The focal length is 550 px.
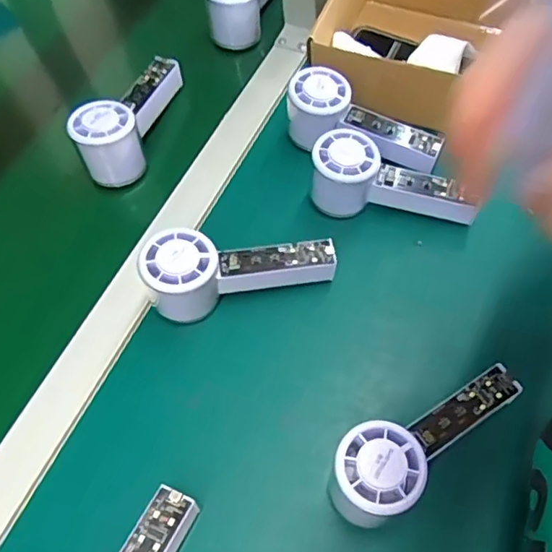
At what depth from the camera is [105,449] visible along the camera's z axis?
43.1 centimetres

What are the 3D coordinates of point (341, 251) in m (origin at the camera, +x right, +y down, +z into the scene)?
(0.061, -0.022, 0.494)

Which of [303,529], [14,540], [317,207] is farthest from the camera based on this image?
[317,207]

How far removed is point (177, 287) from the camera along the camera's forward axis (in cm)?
41.6

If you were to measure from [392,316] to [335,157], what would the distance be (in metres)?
0.142

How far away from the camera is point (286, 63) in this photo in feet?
2.013

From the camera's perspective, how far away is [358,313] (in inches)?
18.13

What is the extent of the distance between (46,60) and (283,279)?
26.70 inches

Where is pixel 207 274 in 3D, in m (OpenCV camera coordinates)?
(-0.050, 0.000, 0.424)

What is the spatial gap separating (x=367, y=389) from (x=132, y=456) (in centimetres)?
18.7

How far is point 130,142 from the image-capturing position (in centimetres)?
52.5

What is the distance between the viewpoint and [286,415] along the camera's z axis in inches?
16.47

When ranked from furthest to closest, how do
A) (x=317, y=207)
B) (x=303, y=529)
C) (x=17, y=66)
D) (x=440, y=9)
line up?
(x=17, y=66) > (x=440, y=9) > (x=317, y=207) > (x=303, y=529)

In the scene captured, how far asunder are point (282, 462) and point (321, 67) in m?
0.354

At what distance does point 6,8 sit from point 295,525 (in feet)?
2.728

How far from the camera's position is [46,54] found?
2.984 feet

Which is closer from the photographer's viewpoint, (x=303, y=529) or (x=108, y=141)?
(x=303, y=529)

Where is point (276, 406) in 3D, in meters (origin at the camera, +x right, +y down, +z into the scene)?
(0.002, 0.101, 0.423)

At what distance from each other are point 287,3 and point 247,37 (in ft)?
0.194

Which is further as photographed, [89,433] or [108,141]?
[108,141]

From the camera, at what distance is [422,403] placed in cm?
41.8

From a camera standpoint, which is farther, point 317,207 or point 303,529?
point 317,207

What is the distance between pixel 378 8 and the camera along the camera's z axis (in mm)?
660
